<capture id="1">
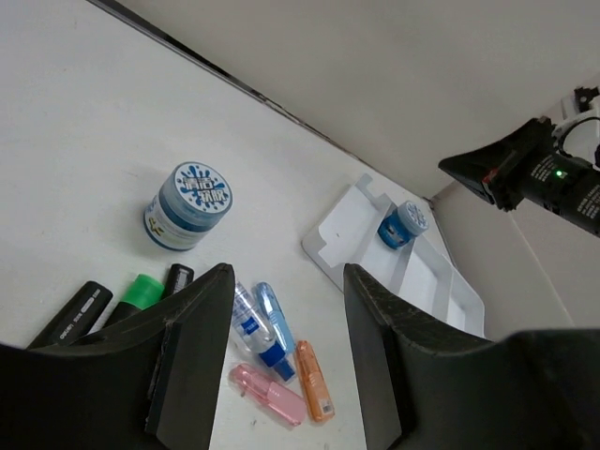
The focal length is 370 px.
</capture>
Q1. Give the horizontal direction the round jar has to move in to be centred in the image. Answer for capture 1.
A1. right

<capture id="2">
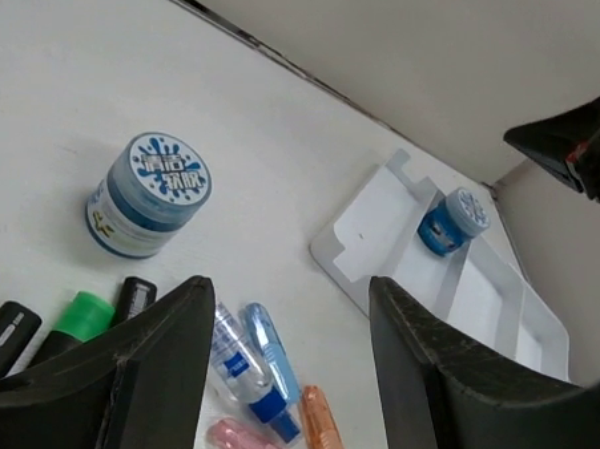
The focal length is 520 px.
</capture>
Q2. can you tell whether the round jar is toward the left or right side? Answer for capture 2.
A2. left

